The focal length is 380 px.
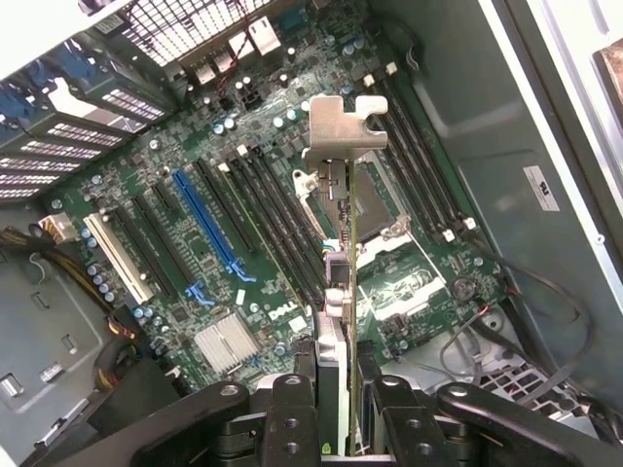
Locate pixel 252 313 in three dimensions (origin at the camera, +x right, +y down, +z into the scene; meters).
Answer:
(-0.052, 0.068, 0.344)

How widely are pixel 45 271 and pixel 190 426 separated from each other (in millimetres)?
270

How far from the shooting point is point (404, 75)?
1.045ft

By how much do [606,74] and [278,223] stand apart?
322 millimetres

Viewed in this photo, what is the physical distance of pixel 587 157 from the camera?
183mm

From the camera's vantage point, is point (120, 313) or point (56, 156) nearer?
point (56, 156)

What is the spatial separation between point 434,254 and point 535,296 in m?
0.086

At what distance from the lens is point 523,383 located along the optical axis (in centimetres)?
33.5

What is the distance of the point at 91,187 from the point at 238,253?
137 millimetres

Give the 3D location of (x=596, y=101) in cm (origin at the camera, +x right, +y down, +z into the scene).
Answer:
(26.3, -12.6, 34.9)

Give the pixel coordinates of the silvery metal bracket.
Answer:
(343, 131)

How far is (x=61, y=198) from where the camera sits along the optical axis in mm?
328

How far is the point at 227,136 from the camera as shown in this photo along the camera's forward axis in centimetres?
32.3

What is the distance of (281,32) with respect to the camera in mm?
308

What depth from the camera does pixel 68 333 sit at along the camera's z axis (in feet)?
0.952

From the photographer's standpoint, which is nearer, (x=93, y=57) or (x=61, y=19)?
(x=61, y=19)

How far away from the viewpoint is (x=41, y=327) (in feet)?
0.886

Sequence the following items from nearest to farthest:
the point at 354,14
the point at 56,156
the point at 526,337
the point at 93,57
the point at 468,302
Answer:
the point at 93,57
the point at 56,156
the point at 354,14
the point at 468,302
the point at 526,337
